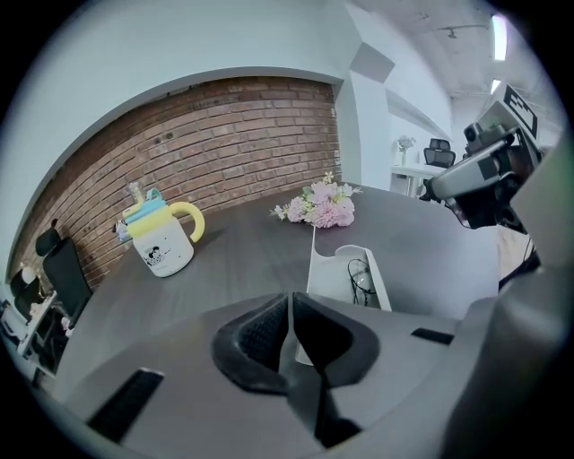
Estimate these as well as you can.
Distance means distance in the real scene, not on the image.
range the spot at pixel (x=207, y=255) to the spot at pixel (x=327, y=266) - 27cm
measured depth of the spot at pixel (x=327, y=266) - 20cm
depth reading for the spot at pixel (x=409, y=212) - 30cm
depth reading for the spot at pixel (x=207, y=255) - 29cm
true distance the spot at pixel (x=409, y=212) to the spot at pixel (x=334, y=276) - 32cm
